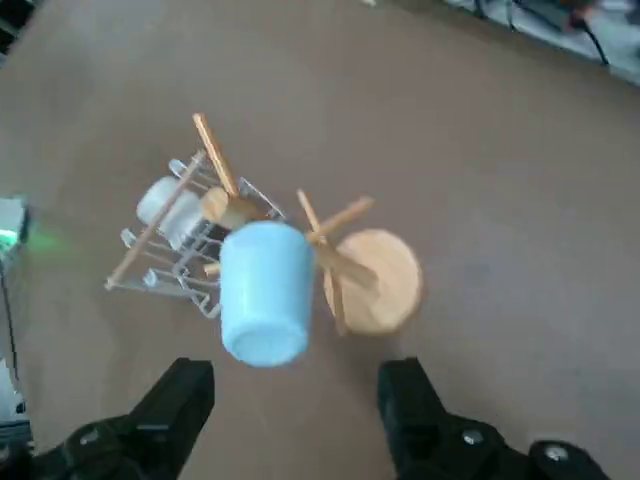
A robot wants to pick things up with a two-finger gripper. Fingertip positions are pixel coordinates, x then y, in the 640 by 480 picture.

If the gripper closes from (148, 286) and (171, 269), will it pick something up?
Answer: Yes

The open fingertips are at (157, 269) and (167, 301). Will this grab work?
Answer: Yes

